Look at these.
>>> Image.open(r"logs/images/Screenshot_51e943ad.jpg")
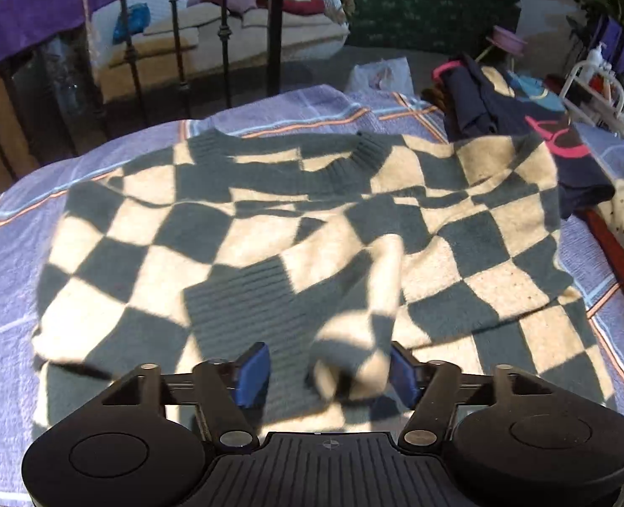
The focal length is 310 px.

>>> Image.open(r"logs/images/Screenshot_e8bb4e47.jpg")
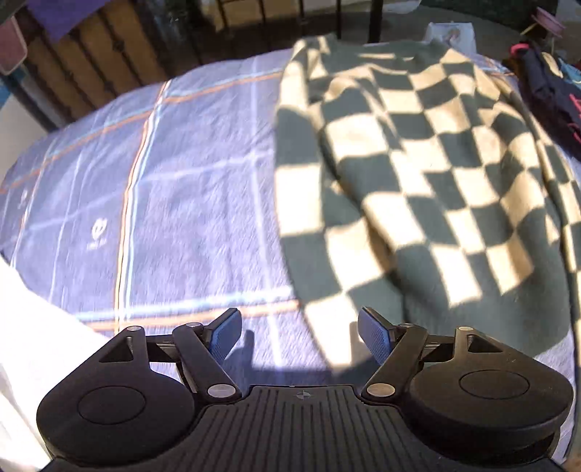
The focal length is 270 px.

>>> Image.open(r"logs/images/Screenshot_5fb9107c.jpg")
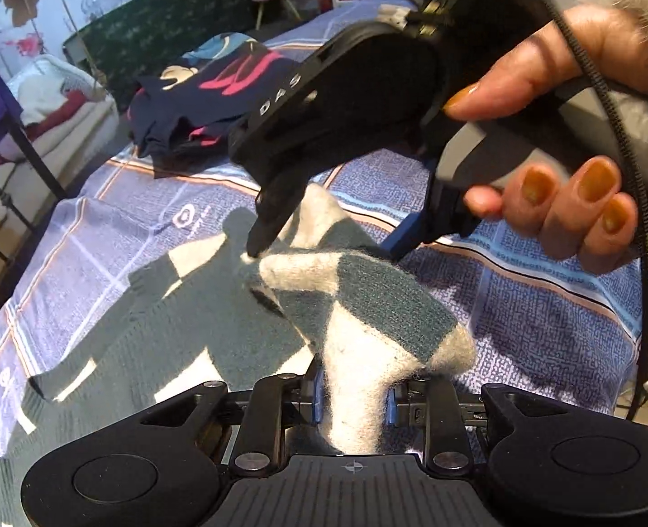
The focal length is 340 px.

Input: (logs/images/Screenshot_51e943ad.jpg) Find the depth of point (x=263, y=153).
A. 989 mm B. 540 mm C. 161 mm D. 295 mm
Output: D
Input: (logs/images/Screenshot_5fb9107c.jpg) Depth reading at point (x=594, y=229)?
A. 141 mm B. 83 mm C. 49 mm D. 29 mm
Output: B
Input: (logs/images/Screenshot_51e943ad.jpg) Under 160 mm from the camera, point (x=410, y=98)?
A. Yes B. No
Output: B
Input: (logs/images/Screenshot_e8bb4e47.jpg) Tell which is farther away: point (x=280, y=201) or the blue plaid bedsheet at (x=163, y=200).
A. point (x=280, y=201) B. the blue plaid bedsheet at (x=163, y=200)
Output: B
